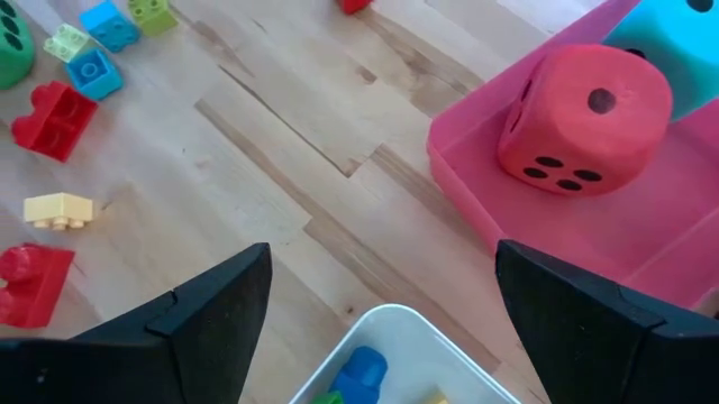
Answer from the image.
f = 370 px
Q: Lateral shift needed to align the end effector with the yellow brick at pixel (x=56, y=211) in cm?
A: 24.9 left
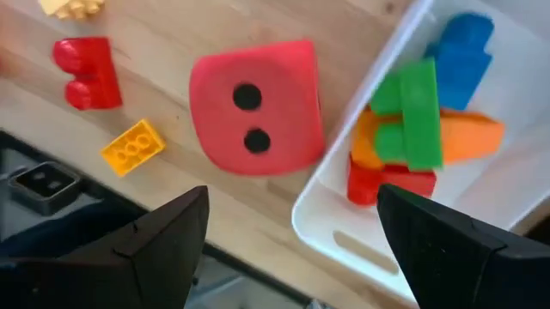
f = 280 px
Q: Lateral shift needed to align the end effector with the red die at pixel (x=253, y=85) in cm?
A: 2.3 left
